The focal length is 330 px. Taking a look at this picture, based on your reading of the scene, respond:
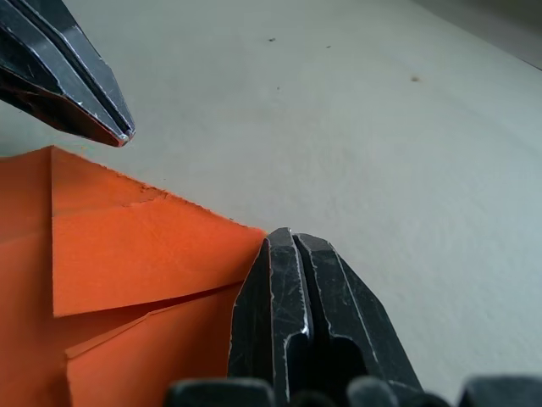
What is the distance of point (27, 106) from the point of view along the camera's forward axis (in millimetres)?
99

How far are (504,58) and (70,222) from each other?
0.665 ft

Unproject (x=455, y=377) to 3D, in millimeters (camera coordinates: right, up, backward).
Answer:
(47, -45, -83)

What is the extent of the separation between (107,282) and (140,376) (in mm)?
26

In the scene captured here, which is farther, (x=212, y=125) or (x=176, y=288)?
(x=212, y=125)

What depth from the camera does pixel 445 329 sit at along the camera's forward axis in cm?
9.0

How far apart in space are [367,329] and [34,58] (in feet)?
0.350

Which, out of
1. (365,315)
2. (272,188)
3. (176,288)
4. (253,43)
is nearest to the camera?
(365,315)

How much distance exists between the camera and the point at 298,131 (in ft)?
0.452

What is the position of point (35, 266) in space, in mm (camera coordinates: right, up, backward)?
(-66, -18, -92)

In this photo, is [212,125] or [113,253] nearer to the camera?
[113,253]

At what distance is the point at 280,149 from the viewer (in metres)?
0.132

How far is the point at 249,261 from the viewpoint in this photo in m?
0.098

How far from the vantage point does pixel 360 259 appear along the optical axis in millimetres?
104

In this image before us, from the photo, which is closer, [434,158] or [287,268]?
[287,268]

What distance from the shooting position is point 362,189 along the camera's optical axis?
4.76 inches

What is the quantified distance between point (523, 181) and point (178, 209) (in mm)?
126

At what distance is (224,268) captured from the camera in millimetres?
96

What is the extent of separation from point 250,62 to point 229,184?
7.7 cm

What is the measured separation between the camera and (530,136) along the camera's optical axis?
0.441 feet

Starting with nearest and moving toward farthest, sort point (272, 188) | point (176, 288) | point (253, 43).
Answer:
point (176, 288) < point (272, 188) < point (253, 43)

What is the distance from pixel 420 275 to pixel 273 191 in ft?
0.180

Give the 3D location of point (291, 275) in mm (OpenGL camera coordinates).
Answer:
(4, -16, -70)
